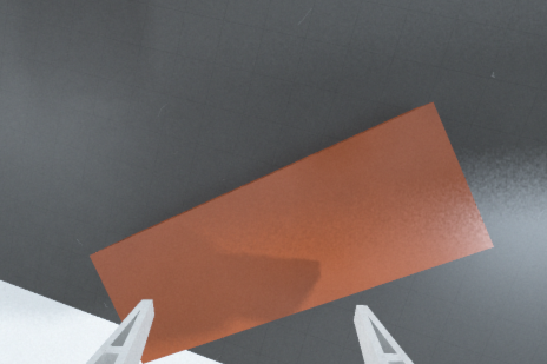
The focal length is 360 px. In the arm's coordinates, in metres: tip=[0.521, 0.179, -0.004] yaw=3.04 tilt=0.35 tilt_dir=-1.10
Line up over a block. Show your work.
Block: pixel (300, 236)
Going straight down, the gripper lands at: (269, 274)
Gap right in the image ~ 0.011 m
Gap up in the image ~ 0.016 m
Image right, in the arm's axes = (cos(yaw), sin(yaw)) = (cos(3.04), sin(3.04)) = (-0.995, 0.101)
Image up, in the arm's axes = (-sin(yaw), cos(yaw)) = (-0.101, -0.995)
Move = gap right * image right + gap up * image up = 0.011 * (-0.995, 0.101) + 0.016 * (-0.101, -0.995) = (-0.013, -0.015) m
New position = tip + move = (0.521, 0.179) + (-0.013, -0.015) = (0.508, 0.164) m
Length of the move = sqrt((-0.013)**2 + (-0.015)**2) = 0.01985 m
Lined up before the move (within 0.02 m)? 0.01985 < 0.02, so yes
